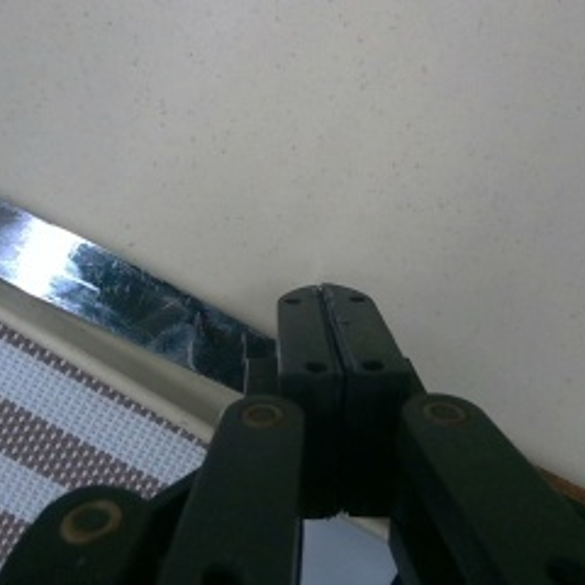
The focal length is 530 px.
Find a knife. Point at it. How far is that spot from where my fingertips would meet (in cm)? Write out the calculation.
Where the fingertips would meet: pixel (323, 327), depth ≈ 11.4 cm
Knife: pixel (64, 276), depth ≈ 12.4 cm
Ahead = object depth - fingertip depth = 12.4 - 11.4 = 1.0 cm
Right of the fingertips ≈ -6.0 cm
Down from the fingertips ≈ -1.1 cm
Total distance = √(ahead² + right² + down²) = √(1.0² + (-6.0)² + (-1.1)²) = 6.2 cm
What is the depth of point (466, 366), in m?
0.13
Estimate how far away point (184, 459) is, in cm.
13.0
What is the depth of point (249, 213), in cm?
12.4
